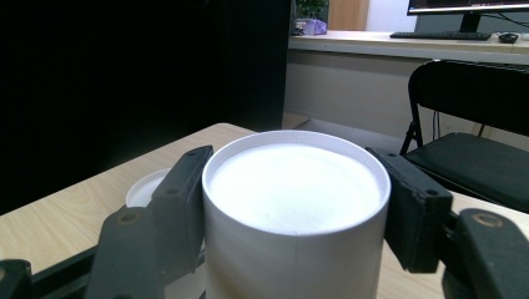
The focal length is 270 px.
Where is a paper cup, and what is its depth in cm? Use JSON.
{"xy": [296, 186], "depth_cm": 8.5}
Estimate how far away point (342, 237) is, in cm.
6.4
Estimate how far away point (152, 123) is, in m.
1.126
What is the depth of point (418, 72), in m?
0.822
